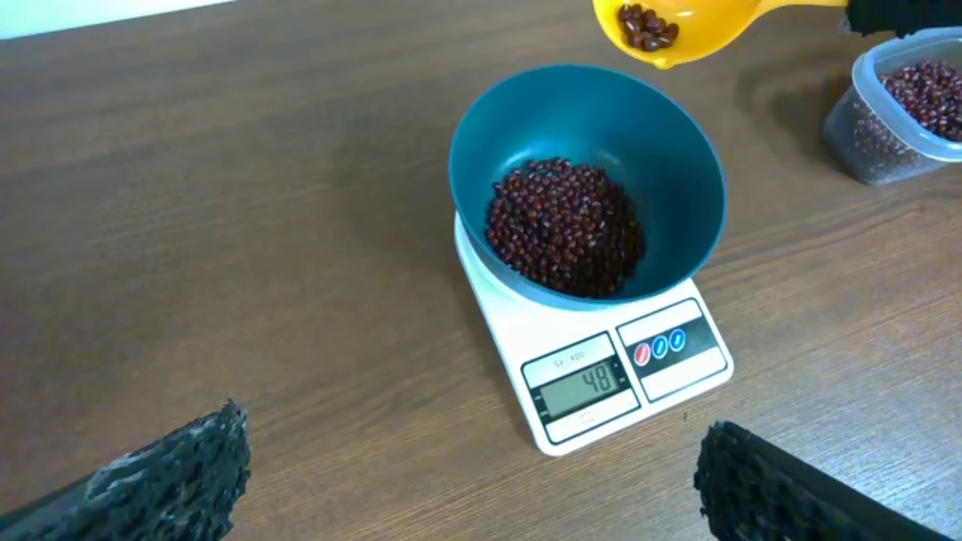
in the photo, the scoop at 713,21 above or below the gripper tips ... above
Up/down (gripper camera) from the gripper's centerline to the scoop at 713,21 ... up
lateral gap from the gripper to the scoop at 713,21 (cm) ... right by 9
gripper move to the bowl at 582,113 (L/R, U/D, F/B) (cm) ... right by 7, then up by 2, then forward by 30
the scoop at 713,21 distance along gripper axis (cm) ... 15
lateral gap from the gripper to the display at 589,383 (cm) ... right by 7
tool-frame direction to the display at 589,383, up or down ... down
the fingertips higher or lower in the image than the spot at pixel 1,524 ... higher
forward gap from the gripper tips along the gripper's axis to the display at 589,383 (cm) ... 19
